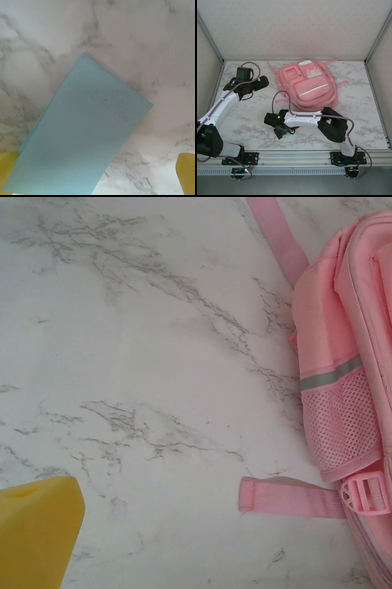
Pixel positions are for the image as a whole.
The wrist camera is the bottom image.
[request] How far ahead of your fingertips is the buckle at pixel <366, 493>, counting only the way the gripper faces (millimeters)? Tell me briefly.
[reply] Roughly 133 millimeters.
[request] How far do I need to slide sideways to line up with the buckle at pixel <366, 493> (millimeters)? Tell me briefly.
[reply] Just about 94 millimeters to the right.
